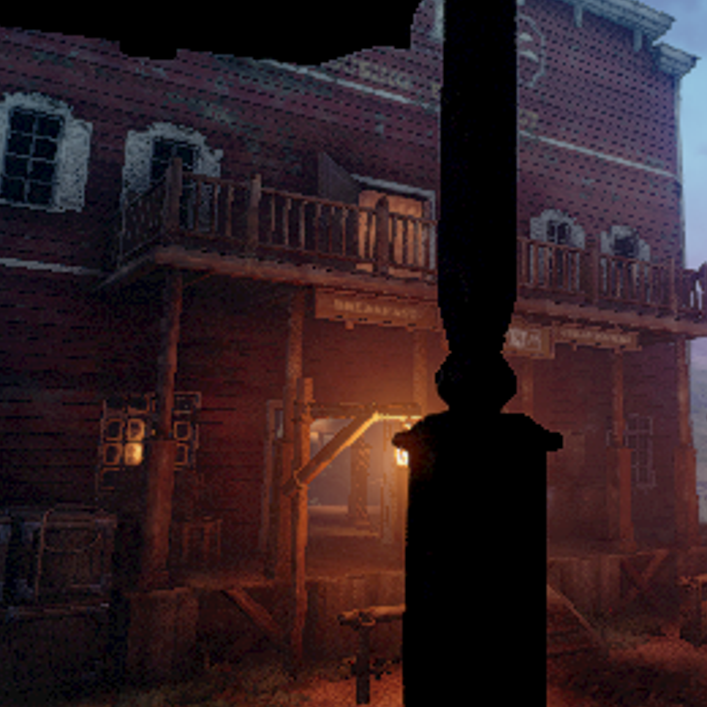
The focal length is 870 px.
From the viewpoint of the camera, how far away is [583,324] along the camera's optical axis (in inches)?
561

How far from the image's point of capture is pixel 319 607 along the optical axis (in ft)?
37.2

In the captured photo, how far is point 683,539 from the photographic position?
14.9 m

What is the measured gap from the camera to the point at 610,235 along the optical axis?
18.3m

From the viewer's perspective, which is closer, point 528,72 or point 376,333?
point 376,333

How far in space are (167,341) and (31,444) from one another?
3.12 meters

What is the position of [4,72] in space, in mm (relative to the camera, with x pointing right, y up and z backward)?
(-4925, 4063, -12779)

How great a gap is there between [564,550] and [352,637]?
4.34m

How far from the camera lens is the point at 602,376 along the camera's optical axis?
18.0 meters

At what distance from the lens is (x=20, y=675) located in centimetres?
996

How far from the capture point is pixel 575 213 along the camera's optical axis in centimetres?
1797

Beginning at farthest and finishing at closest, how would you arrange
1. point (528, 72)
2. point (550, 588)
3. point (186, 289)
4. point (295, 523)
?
point (528, 72)
point (186, 289)
point (550, 588)
point (295, 523)

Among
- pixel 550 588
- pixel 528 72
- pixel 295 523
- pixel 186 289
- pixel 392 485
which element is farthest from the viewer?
pixel 528 72

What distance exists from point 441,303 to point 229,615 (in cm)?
946

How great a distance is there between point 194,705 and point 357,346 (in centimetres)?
721

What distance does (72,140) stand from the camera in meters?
13.1

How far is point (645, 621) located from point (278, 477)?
19.7 feet

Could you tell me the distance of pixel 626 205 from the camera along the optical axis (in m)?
18.8

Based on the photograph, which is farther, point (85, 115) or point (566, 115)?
point (566, 115)

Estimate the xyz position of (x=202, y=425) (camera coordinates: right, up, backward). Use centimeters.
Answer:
(-222, -104, -1383)

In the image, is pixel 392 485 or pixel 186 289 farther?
pixel 392 485

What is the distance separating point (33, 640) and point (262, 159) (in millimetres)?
7946

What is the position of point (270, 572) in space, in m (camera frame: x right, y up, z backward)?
(-0.96, -2.65, -11.30)
